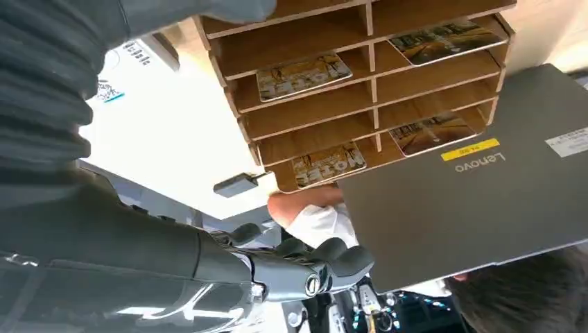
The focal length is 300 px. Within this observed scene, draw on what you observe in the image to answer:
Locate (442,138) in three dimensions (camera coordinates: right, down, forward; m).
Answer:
(0.110, -0.023, 0.222)

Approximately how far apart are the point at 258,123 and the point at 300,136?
0.134 feet

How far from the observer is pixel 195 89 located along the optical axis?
12.44 inches

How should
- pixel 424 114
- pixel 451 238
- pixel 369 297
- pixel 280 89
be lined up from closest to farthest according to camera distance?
pixel 280 89, pixel 424 114, pixel 451 238, pixel 369 297

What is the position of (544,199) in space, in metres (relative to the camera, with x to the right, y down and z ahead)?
(0.277, 0.034, 0.329)

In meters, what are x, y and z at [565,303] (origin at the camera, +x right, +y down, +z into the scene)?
(0.401, 0.200, 0.441)

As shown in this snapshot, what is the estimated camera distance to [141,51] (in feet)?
0.740

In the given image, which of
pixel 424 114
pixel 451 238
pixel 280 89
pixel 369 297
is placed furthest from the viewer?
pixel 369 297

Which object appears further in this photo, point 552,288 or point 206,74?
point 552,288

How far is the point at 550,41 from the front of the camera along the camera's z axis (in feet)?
1.300

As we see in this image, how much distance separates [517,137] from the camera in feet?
1.253

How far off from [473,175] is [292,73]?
11.67 inches

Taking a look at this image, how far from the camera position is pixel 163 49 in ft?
0.784

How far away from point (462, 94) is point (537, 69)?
30.5cm

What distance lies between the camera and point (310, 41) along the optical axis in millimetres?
197

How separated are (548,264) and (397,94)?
0.447 m

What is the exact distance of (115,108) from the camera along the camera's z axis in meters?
0.300

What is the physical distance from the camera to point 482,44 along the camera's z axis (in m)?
0.170

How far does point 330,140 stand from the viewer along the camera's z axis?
24.9cm

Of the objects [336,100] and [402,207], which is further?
[402,207]

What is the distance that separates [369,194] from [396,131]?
161mm

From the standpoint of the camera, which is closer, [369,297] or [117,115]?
[117,115]
